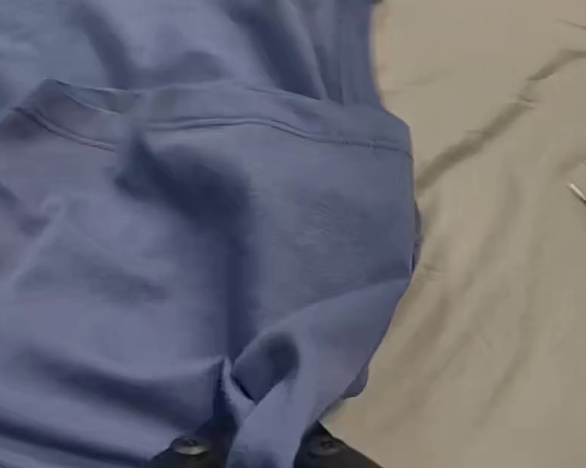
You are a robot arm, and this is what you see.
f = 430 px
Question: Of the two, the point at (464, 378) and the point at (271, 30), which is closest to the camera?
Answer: The point at (464, 378)

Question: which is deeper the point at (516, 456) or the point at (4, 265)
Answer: The point at (4, 265)

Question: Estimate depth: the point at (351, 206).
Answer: Approximately 143 mm

